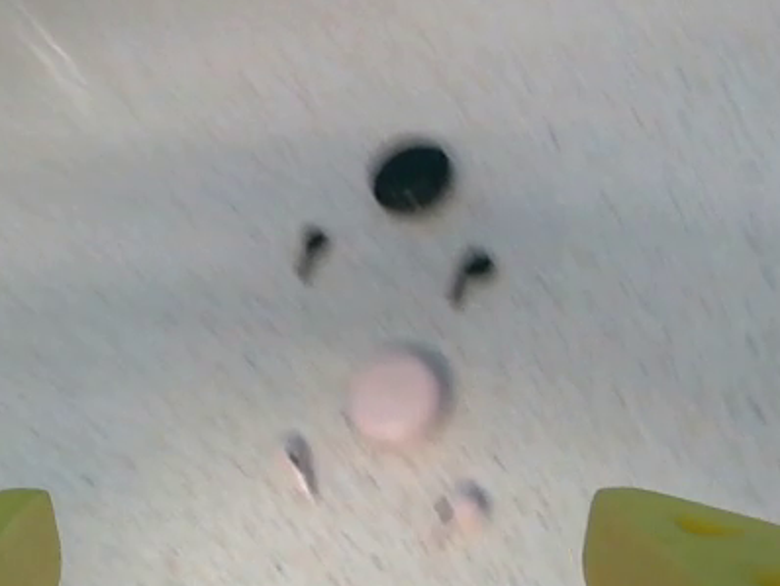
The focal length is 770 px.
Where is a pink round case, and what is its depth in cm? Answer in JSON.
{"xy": [392, 394], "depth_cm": 37.6}
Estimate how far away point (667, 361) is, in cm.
35.7
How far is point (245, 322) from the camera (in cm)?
45.5
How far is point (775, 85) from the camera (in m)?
0.41
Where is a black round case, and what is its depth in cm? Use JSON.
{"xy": [410, 175], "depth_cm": 44.7}
